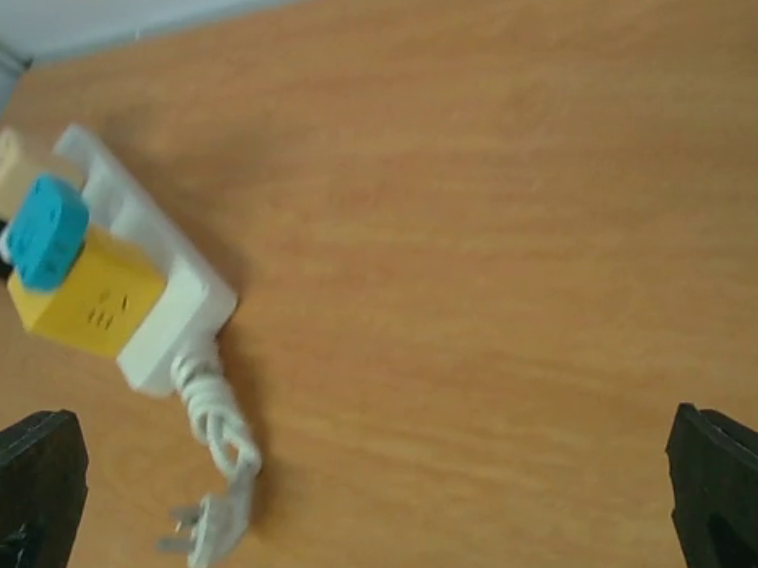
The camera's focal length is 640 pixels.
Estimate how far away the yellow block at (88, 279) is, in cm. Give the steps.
Real size ≈ 6.7 cm
Edge pixels: (48, 337), (117, 239)
Size in pixels = √((117 − 48)² + (337 − 239)²) = 120 px
Depth = focal length × real size ÷ size in pixels = 640 × 6.7 ÷ 120 = 35.7 cm
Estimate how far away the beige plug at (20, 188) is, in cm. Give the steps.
Real size ≈ 6.4 cm
Edge pixels: (3, 219), (46, 146)
Size in pixels = √((46 − 3)² + (219 − 146)²) = 85 px
Depth = focal length × real size ÷ size in pixels = 640 × 6.4 ÷ 85 = 48.2 cm
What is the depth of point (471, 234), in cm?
32.7
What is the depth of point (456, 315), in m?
0.312
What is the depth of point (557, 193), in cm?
30.9
